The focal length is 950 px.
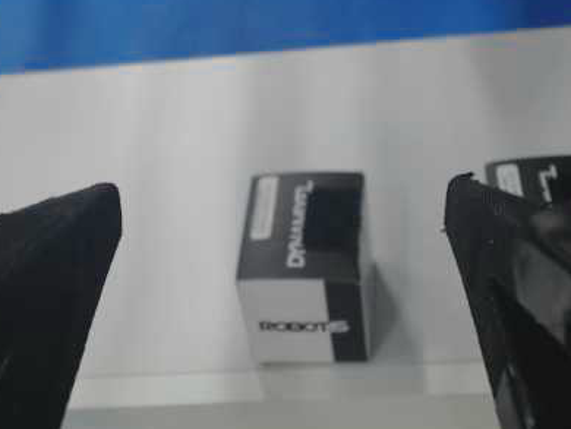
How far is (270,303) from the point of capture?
369mm

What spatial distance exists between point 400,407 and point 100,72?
0.936 ft

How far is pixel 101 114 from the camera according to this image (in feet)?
1.753

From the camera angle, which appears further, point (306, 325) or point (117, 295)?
point (117, 295)

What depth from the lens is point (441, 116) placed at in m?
0.498

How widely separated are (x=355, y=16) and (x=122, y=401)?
0.396 metres

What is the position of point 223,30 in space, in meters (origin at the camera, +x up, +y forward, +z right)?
(0.138, 0.707, -0.047)

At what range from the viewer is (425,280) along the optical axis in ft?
1.380

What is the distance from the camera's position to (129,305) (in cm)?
43.3

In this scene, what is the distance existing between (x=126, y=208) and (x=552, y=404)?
1.207 ft

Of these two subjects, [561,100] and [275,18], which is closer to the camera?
[561,100]

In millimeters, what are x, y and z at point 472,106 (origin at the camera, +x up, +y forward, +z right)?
(57, 500, 98)

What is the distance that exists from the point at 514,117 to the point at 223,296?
0.589 feet

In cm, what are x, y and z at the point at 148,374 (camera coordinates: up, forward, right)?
(-6.7, 40.3, -5.8)

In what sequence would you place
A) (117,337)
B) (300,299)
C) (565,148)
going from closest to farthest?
(300,299) < (117,337) < (565,148)

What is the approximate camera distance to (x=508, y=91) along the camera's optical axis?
0.505m

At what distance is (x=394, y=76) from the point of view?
52.6cm

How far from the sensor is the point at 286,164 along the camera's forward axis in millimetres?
487

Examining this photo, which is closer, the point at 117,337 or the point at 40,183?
the point at 117,337

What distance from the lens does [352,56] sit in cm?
54.3

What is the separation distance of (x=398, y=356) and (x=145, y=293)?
12.1cm

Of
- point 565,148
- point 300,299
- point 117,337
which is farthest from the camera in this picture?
point 565,148

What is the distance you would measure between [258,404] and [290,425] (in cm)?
2.0
